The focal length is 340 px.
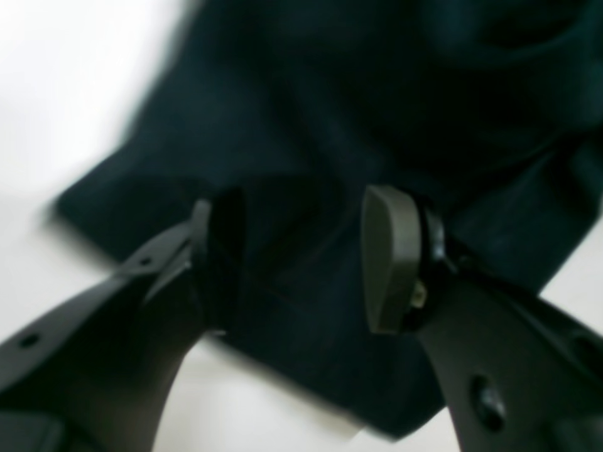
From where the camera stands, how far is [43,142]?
0.14 metres

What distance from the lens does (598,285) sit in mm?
200

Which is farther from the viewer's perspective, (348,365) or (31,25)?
(348,365)

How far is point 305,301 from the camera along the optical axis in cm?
17.8

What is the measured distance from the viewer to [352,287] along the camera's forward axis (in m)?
0.18

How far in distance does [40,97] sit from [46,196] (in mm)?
40

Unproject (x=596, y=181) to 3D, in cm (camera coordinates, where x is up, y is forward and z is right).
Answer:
(2.4, 17.6, 15.8)

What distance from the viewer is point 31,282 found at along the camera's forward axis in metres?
0.16

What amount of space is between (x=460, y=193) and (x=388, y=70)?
0.246 ft

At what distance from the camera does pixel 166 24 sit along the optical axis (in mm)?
136

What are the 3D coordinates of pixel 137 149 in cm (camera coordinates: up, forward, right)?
(3.3, 14.9, -7.0)

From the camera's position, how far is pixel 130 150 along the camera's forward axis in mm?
149

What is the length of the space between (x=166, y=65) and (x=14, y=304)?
13.0cm

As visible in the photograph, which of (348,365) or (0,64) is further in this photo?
(348,365)

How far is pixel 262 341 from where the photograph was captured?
180mm

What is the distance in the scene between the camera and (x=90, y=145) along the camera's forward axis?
0.14 m

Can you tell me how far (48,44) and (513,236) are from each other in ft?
0.77

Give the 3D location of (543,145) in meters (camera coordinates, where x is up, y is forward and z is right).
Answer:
(0.041, 0.171, 0.125)

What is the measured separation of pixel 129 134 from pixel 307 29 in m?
0.09
